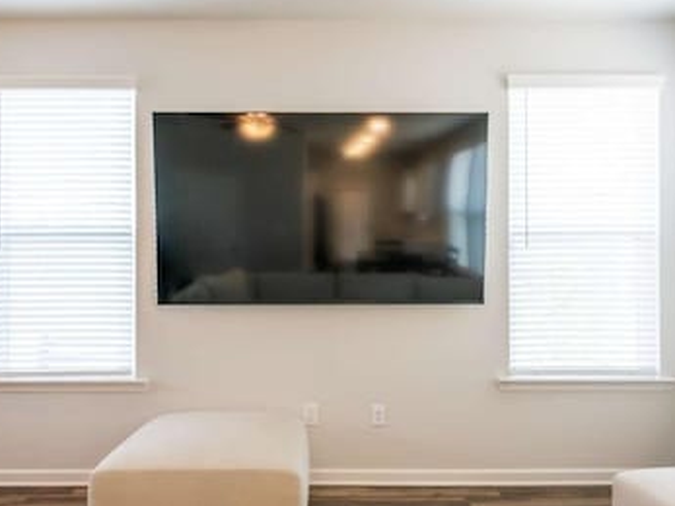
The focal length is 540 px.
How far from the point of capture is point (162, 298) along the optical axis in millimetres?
3057

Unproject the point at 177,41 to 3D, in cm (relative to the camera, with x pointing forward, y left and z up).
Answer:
(319, 91, 120)

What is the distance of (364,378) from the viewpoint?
10.2 feet

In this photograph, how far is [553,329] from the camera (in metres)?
3.11

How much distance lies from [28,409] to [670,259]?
379 centimetres

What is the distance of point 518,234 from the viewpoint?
10.3 ft

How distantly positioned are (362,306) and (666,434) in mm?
1898

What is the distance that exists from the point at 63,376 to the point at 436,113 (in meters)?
2.58

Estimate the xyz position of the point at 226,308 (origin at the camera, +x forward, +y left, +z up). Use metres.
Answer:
(3.13, 0.64, -0.32)

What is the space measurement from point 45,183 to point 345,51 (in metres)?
1.86

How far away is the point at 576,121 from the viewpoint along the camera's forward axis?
10.3ft

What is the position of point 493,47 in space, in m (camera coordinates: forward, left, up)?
(3.18, -0.90, 1.17)

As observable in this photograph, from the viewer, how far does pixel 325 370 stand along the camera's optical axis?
122 inches

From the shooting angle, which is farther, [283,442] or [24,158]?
[24,158]

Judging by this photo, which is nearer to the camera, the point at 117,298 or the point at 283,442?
the point at 283,442

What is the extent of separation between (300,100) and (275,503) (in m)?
2.13

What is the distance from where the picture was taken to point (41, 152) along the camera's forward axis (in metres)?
3.15

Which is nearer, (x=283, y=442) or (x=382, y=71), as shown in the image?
(x=283, y=442)

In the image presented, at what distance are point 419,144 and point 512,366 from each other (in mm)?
1372

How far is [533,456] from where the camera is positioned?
3063 mm

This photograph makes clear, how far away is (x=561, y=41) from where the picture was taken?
125 inches
